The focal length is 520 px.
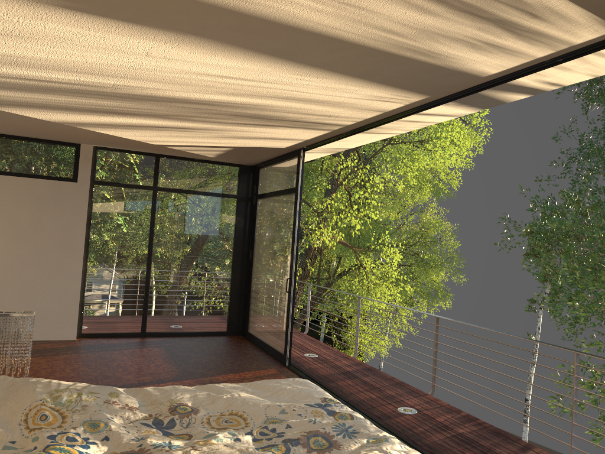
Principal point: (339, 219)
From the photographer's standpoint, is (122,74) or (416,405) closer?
(122,74)

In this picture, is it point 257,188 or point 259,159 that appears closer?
point 259,159

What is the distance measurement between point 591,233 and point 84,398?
710cm

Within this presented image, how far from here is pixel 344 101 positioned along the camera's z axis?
353 cm

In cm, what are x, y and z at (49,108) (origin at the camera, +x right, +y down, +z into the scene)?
(-171, -65, 308)

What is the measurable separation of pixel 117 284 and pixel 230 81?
501 centimetres

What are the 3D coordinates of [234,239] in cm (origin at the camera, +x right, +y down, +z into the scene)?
(-152, 29, 759)

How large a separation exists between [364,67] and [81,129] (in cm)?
243

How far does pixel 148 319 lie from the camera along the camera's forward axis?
278 inches

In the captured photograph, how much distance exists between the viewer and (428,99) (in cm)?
364

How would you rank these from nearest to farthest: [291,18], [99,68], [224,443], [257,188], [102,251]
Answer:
[291,18] → [224,443] → [99,68] → [102,251] → [257,188]

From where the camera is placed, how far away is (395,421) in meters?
4.26

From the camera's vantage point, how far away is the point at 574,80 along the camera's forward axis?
11.4ft

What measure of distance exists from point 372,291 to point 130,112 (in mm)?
9657

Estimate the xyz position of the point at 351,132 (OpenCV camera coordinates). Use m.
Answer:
(0.12, -0.82, 4.90)

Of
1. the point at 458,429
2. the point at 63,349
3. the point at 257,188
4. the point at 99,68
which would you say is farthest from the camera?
the point at 257,188

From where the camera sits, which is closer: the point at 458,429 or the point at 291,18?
the point at 291,18

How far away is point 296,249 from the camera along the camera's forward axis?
6064 mm

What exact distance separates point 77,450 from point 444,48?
7.32ft

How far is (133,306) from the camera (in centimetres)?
698

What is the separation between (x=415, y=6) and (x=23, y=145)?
616 cm

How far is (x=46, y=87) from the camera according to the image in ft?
8.56

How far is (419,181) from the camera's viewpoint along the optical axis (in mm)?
17051
